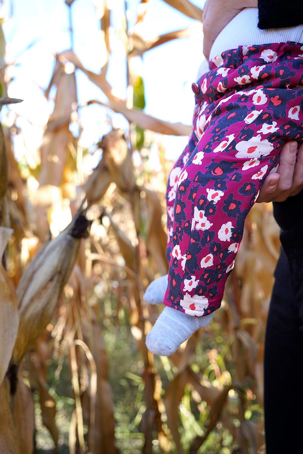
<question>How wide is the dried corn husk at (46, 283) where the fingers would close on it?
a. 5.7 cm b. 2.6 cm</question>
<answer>a</answer>
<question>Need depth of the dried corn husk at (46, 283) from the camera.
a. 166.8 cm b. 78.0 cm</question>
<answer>b</answer>
